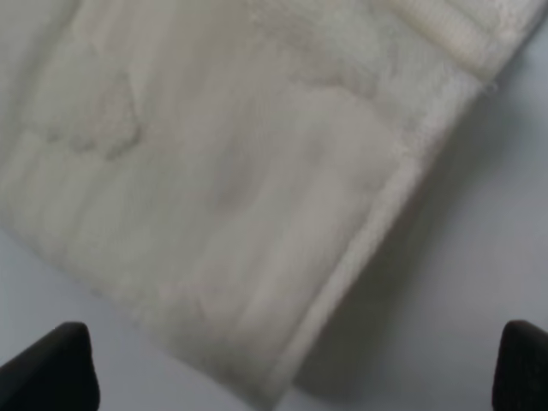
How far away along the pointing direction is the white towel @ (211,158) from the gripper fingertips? 0.03 metres
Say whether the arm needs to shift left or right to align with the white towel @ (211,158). left
